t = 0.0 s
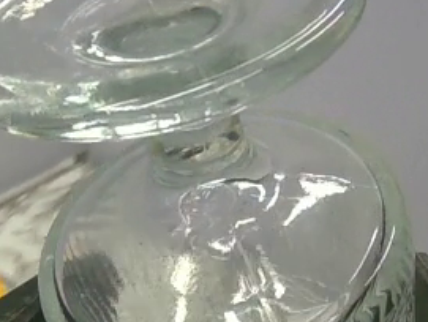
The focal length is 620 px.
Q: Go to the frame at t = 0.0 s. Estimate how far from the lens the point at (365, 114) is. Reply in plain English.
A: It's 731 millimeters away.
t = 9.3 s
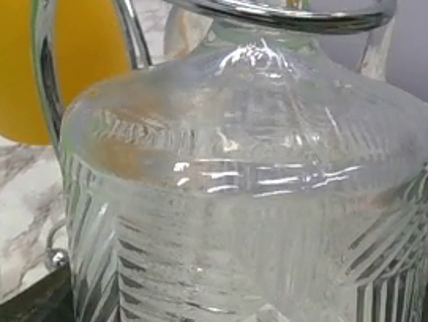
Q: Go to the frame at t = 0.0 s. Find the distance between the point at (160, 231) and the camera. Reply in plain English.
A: The point at (160, 231) sits about 101 millimeters away.
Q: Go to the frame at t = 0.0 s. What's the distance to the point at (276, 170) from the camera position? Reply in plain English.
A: About 103 millimeters from the camera.
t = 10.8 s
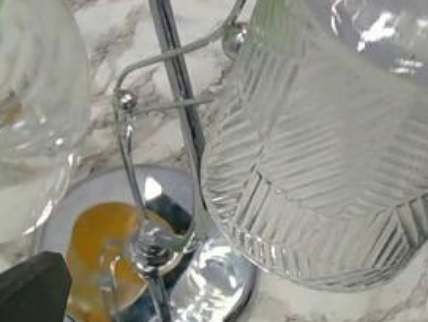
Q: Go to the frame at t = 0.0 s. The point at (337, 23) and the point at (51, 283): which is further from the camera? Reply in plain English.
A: The point at (51, 283) is farther.
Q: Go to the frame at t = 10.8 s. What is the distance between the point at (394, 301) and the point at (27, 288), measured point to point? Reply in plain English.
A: Straight line: 346 millimeters.
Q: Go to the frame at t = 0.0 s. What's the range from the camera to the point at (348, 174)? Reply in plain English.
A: 106 millimeters or so.
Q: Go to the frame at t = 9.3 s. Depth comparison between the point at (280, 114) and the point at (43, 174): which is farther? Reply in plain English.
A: The point at (43, 174) is the more distant one.
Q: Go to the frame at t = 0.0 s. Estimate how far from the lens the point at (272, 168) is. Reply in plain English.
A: About 103 millimeters.
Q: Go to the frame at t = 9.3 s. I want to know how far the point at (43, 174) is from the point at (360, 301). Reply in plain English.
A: They're about 512 millimeters apart.
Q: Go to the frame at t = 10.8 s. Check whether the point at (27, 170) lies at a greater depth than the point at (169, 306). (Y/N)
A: N
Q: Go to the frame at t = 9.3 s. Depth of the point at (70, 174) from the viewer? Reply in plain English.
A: Depth: 94 millimeters.
